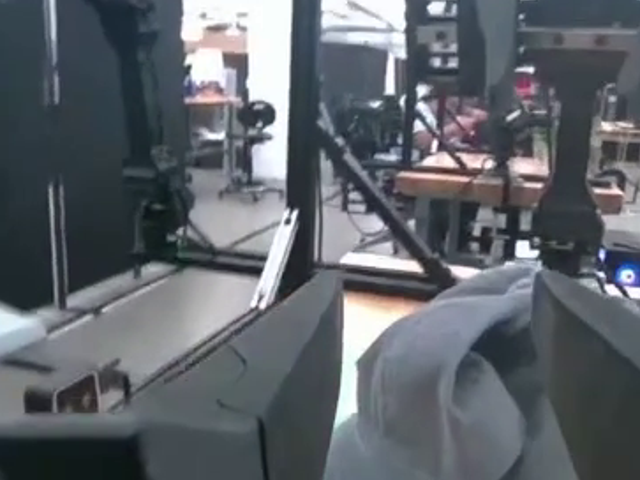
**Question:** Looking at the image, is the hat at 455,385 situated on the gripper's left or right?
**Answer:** Right

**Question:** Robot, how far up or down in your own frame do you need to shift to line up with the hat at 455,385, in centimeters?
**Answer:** 12.4 cm down

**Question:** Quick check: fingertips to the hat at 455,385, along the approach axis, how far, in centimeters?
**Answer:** About 13.4 cm

